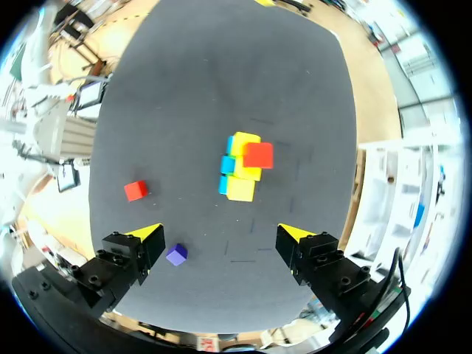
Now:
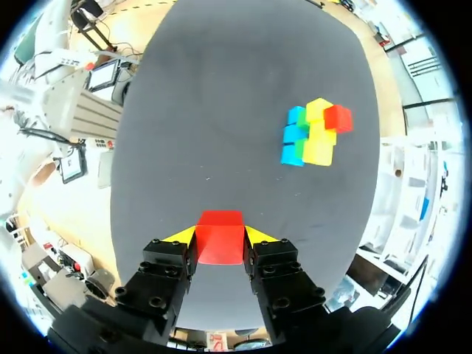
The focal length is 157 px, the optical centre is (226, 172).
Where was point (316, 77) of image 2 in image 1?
[269, 96]
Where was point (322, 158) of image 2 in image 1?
[240, 195]
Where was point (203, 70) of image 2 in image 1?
[151, 107]
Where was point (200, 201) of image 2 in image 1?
[151, 222]
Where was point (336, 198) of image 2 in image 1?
[289, 222]
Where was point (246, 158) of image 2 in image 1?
[185, 187]
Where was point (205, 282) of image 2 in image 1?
[165, 287]
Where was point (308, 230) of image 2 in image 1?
[256, 251]
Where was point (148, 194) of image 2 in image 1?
[114, 214]
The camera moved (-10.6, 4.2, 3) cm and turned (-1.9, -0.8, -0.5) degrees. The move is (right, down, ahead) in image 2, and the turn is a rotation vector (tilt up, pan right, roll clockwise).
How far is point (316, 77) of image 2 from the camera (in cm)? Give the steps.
In image 1: (269, 96)
Lens distortion: too large to triangulate
Estimated depth ≈ 25.8 cm
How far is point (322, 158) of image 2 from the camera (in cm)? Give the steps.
In image 1: (240, 195)
Lens distortion: too large to triangulate
Estimated depth ≈ 17.7 cm
